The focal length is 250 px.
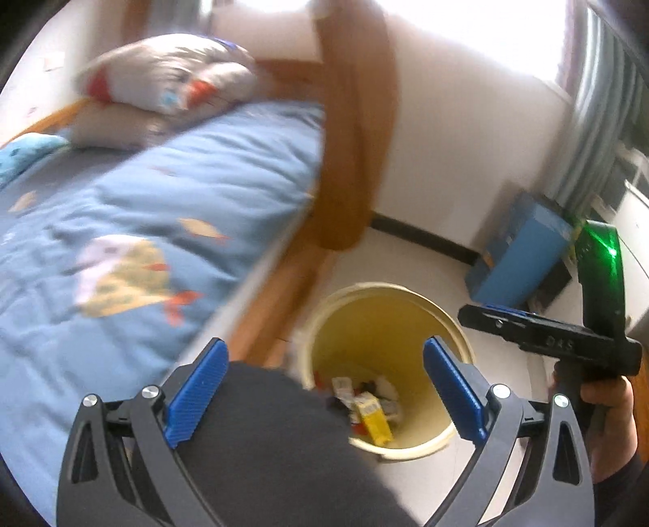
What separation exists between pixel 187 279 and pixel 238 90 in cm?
70.1

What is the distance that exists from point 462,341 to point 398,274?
1.749 ft

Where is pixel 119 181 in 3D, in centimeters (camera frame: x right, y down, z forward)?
(-32.6, -14.2, 27.3)

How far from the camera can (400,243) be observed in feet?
3.380

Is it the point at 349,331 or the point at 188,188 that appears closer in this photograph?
the point at 188,188

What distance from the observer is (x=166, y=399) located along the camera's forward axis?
0.204ft

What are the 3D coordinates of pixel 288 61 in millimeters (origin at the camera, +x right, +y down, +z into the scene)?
(-127, -710, 614)

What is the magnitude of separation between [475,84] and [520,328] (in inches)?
35.52

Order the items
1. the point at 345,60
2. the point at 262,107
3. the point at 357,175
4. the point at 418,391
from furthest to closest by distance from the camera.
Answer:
the point at 262,107 > the point at 418,391 > the point at 357,175 > the point at 345,60

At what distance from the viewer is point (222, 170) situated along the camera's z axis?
0.330 m

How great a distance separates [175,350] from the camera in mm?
173

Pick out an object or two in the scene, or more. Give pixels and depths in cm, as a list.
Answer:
- pillow [162, 89]: 34.6 cm
- pale yellow bin [454, 341]: 38.1 cm
- yellow box [371, 418]: 43.0 cm
- wooden bed frame post [353, 134]: 31.0 cm
- blue box [519, 268]: 71.6 cm
- blue printed quilt [142, 227]: 22.7 cm

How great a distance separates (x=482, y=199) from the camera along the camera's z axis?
83.6 cm

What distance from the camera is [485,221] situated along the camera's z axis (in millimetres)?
886

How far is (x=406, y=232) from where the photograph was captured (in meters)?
1.027

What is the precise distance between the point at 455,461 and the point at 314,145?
2.643 feet

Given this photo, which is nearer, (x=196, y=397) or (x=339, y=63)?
(x=196, y=397)

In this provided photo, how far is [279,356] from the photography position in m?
0.344
